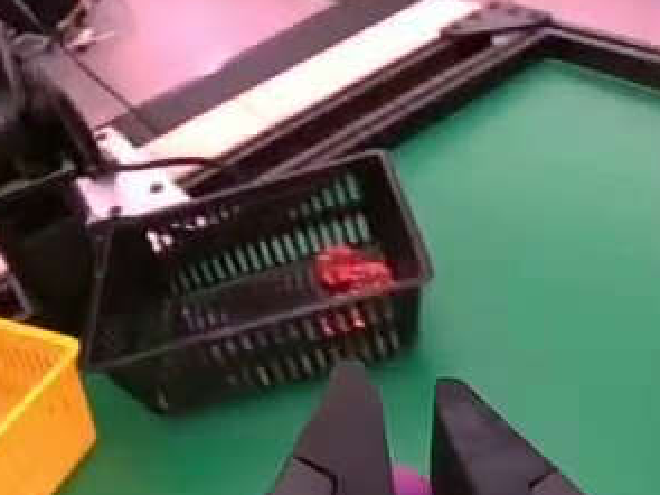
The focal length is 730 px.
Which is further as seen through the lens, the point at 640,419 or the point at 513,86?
the point at 513,86

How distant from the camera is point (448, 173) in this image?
451mm

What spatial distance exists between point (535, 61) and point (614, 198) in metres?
0.171

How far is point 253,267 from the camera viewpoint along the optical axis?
16.18 inches

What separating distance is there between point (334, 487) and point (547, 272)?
0.315 meters

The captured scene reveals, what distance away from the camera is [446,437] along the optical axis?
85 mm

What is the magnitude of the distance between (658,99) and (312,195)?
23.3 centimetres

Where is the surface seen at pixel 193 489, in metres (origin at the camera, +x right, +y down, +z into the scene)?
(-0.059, 0.105, 0.313)

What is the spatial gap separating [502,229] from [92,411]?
234 millimetres

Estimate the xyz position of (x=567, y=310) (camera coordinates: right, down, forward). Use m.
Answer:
(0.112, 0.030, 0.344)

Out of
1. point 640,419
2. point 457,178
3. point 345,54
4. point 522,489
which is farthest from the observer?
point 345,54

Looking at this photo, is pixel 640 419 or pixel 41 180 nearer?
pixel 640 419

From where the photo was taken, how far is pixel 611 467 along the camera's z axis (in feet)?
0.912

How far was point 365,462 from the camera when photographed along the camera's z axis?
3.02 inches

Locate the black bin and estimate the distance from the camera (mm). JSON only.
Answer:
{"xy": [251, 287], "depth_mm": 401}

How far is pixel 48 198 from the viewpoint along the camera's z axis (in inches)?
14.68

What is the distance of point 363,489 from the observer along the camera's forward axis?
2.79 inches

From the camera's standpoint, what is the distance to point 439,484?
0.281 feet
